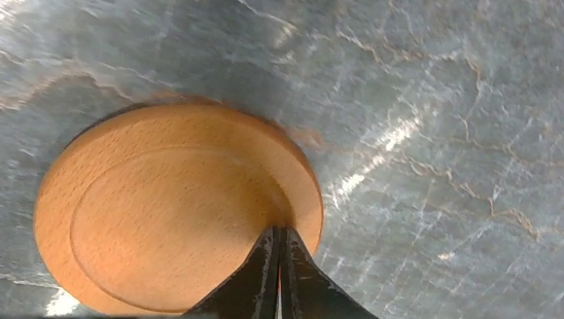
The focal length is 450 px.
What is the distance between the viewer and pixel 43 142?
124mm

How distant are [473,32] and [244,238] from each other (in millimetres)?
93

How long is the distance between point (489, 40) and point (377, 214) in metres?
0.068

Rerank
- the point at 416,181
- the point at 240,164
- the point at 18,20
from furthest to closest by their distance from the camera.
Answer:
the point at 416,181
the point at 240,164
the point at 18,20

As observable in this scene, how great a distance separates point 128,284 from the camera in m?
0.142

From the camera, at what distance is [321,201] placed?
0.477 ft

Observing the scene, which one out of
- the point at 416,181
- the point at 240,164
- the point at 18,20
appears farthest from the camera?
the point at 416,181

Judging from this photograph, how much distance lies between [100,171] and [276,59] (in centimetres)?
5.8

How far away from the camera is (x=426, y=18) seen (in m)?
0.125

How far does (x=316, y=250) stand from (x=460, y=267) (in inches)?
2.65

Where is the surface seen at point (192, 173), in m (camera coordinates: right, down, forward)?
(-0.026, 0.004, 0.130)

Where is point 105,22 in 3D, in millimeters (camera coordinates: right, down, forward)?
(-43, -34, 111)

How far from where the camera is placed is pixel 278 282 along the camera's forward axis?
10.1 centimetres

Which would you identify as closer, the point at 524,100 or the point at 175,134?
the point at 175,134

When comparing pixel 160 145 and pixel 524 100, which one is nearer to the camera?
pixel 160 145

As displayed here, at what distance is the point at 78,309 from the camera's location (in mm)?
159

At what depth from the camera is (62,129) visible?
12.3 cm

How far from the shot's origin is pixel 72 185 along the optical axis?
0.125 meters

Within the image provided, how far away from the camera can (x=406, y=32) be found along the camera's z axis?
0.127 m

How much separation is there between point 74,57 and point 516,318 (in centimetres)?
22.4

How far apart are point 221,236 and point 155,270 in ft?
0.079

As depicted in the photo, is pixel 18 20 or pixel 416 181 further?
pixel 416 181

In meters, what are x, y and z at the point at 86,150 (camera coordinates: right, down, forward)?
(-0.053, -0.002, 0.121)
